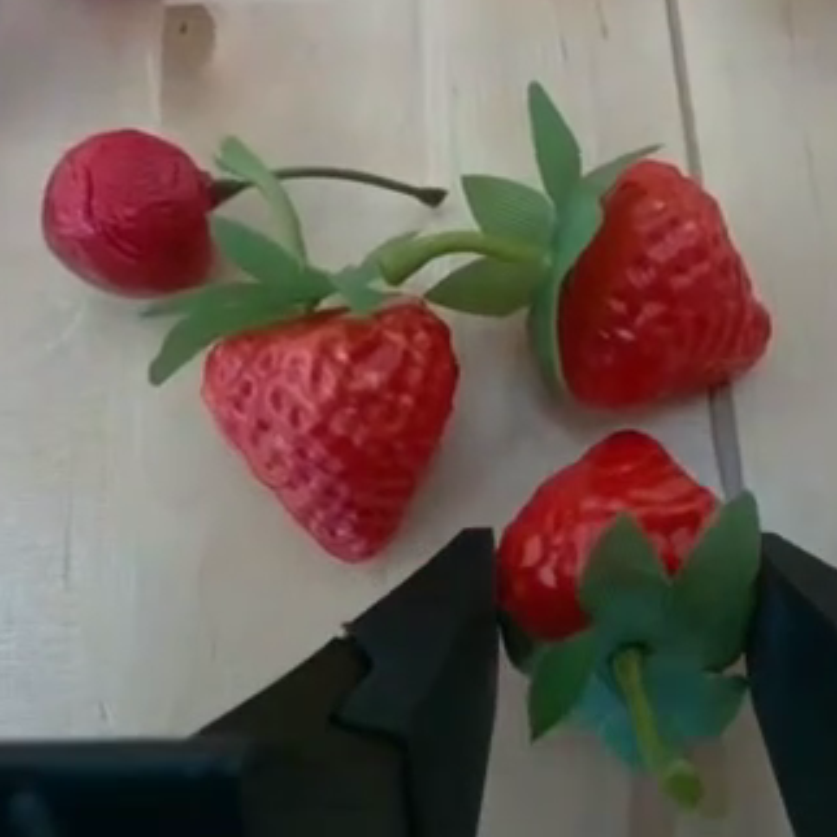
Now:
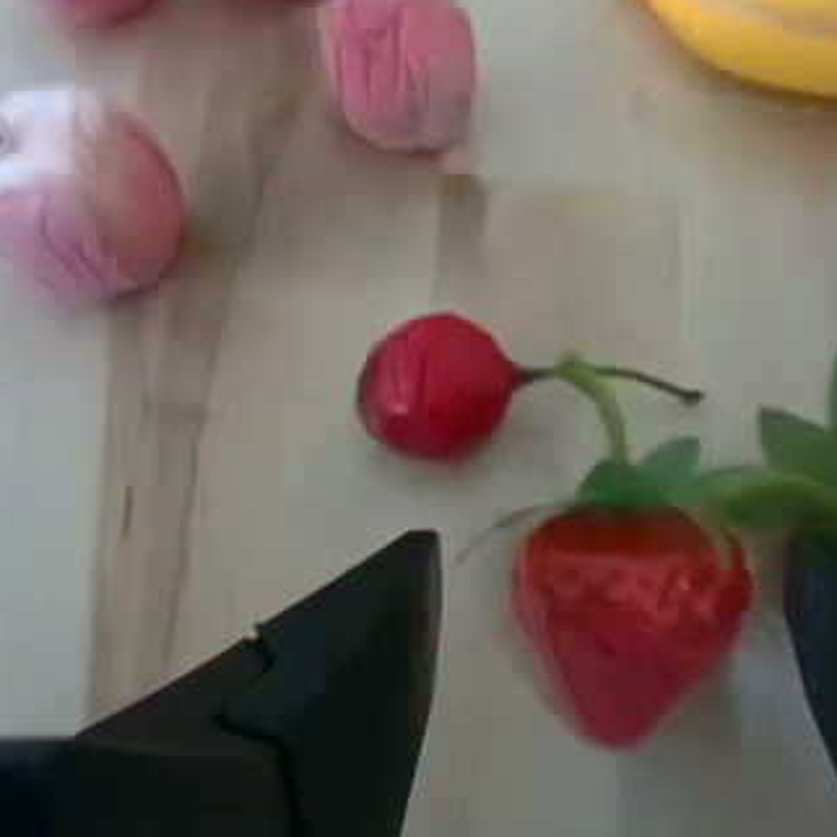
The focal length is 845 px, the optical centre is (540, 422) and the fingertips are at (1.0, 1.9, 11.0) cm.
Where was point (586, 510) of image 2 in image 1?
[274, 311]
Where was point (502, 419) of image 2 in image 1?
[208, 237]
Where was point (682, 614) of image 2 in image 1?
[341, 387]
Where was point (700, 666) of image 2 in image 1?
[406, 452]
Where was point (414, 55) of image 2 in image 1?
out of view
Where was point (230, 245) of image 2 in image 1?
out of view
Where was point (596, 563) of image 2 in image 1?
[266, 352]
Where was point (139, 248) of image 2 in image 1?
out of view
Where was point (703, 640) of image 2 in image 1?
[391, 419]
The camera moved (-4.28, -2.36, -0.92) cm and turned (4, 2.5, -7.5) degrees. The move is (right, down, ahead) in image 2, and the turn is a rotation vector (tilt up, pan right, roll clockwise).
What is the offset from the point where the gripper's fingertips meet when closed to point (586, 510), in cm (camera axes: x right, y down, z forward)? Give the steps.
In image 1: (274, 311)
Lens distortion: small
Without the rotation = (274, 311) rotated by (-4, -2.5, 7.5) degrees = (248, 333)
Parallax in x = 248 − 586 = -338 px
Pixels from centre = 248 − 540 = -292 px
Depth = (focal length × move right − pixels from centre × move ahead) / parallax = (845 × (-4.28) − (-292) × (-0.92)) / (-338) = (-3616.6 − 268.64) / (-338) = -3885.24 / (-338) = 11.5 cm
Right of the camera = (x − centre x) × depth / focal length = (586 − 540) × 11.5 / 845 = 0.6 cm
Down from the camera = (y − centre y) × depth / focal length = (510 − 422) × 11.5 / 845 = 1.2 cm
From the fingertips = (right, down, depth) − fingertips = (0.6, 1.2, 11.5) − (1.0, 1.9, 11.0) = (-0.4, -0.7, 0.5) cm
Between the fingers? maybe
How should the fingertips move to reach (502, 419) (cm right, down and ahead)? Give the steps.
In image 1: (208, 237)
Lens distortion: small
Without the rotation = (208, 237) rotated by (-4, -2.5, 7.5) degrees = (193, 251)
Parallax in x = 193 − 502 = -309 px
Pixels from centre = 193 − 540 = -347 px
Depth = (focal length × move right − pixels from centre × move ahead) / parallax = (845 × (-4.28) − (-347) × (-0.92)) / (-309) = (-3616.6 − 319.24) / (-309) = -3935.84 / (-309) = 12.7 cm
Right of the camera = (x − centre x) × depth / focal length = (502 − 540) × 12.7 / 845 = -0.6 cm
Down from the camera = (y − centre y) × depth / focal length = (419 − 422) × 12.7 / 845 = 0.0 cm
From the fingertips = (right, down, depth) − fingertips = (-0.6, 0.0, 12.7) − (1.0, 1.9, 11.0) = (-1.6, -1.9, 1.7) cm
Between the fingers? no
